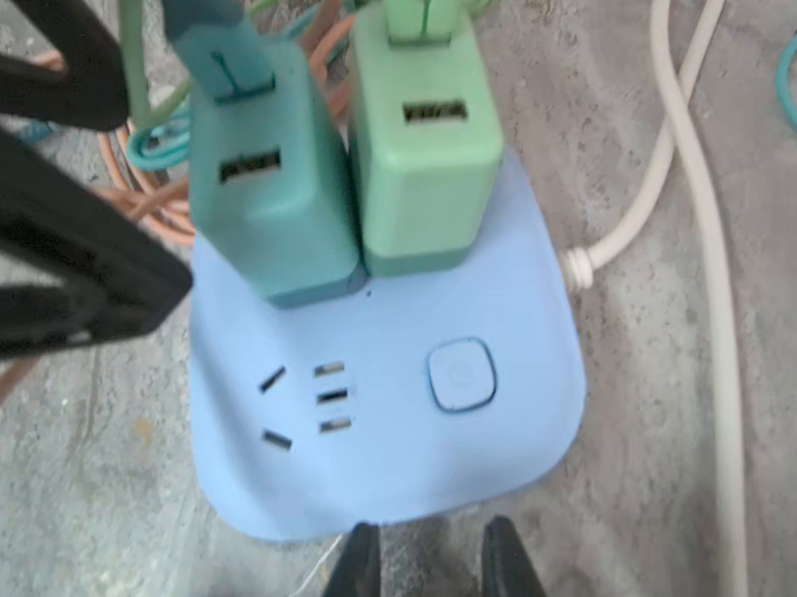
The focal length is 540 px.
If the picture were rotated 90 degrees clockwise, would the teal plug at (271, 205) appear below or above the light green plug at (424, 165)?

Above

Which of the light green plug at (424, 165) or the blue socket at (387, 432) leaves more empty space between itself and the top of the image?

The blue socket

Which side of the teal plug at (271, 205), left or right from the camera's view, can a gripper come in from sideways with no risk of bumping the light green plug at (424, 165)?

Left

